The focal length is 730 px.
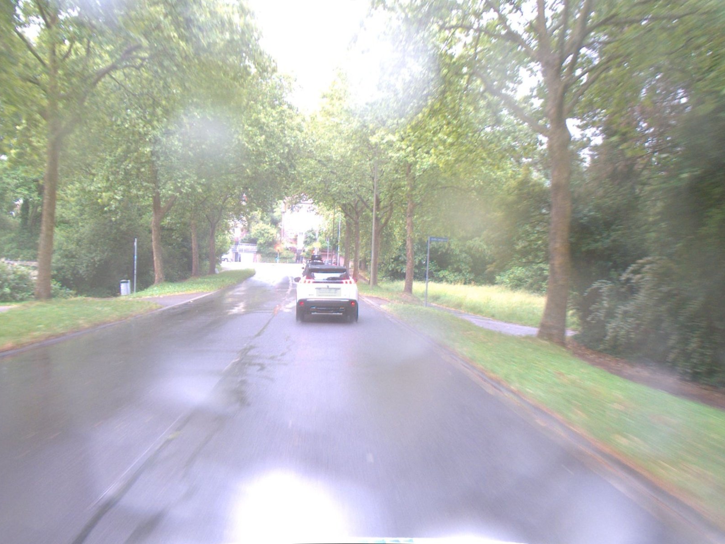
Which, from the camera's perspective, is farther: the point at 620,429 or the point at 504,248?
the point at 504,248

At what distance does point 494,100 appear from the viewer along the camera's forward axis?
77.5 ft

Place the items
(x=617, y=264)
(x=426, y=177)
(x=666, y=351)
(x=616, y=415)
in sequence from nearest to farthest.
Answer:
(x=616, y=415)
(x=666, y=351)
(x=617, y=264)
(x=426, y=177)

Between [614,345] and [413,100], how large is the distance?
414 inches

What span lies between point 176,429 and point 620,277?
66.4 feet

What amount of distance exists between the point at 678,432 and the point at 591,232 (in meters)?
20.8

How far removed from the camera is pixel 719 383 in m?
18.6

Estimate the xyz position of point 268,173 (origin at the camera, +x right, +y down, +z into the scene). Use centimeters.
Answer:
(-605, -598, 4674)

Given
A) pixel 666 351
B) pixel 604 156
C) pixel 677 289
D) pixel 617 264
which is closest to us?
pixel 677 289

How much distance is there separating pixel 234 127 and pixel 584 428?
33.9 m

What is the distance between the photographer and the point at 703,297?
729 inches

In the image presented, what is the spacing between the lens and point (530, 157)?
2659cm

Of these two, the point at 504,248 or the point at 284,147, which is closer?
the point at 504,248

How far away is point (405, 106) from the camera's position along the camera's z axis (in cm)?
2063

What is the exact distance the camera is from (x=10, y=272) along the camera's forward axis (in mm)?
38905

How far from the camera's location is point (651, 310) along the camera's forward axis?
841 inches

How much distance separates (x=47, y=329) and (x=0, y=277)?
26.7 metres

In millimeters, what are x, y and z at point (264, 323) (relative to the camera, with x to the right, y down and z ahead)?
(-2516, 1271, 18844)

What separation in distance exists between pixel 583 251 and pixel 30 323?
20825 mm

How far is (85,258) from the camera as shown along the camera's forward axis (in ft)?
153

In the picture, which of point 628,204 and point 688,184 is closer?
point 688,184

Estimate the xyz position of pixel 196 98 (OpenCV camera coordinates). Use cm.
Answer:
(-575, -574, 2525)

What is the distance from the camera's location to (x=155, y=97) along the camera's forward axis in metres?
27.6
